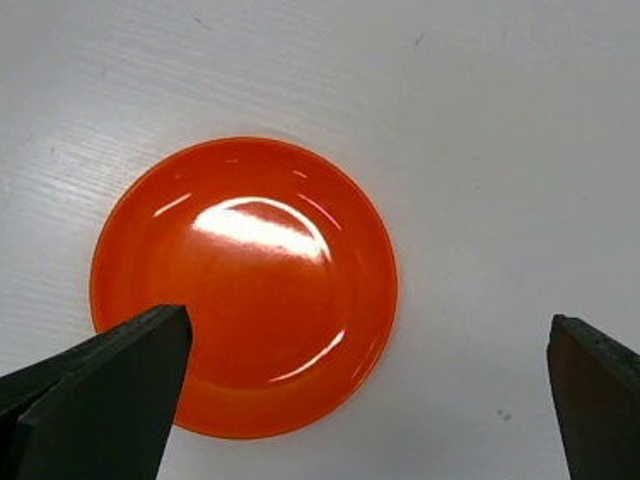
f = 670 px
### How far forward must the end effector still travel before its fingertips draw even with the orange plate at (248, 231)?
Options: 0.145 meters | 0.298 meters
0.145 meters

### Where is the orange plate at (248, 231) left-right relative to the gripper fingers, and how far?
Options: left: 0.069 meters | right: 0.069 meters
left: 0.069 meters

